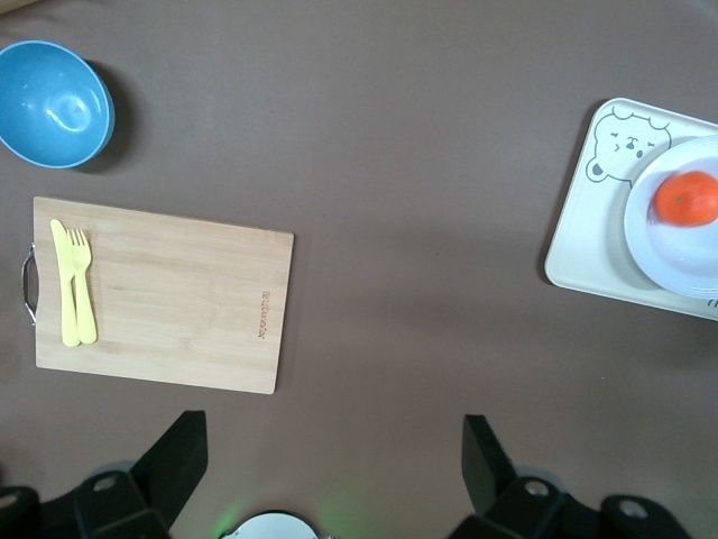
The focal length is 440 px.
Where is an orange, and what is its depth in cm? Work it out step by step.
Position in the image: (687, 199)
Edges: (686, 173), (686, 226)
Apparent size = 226 - 173 = 53 px
Physical size ~ 7.2 cm
Depth = focal length * physical size / apparent size = 440 * 7.2 / 53 = 59.8 cm
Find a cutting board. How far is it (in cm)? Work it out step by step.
Position in the image: (187, 292)
Edges: (39, 282), (282, 312)
Apparent size = sqrt((282 - 39)**2 + (312 - 282)**2) = 245 px
Physical size ~ 32.4 cm
Depth = focal length * physical size / apparent size = 440 * 32.4 / 245 = 58.2 cm
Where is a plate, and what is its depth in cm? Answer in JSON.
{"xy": [677, 257], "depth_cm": 64.4}
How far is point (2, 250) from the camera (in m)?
0.569
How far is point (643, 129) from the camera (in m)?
0.595
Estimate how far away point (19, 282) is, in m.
0.580
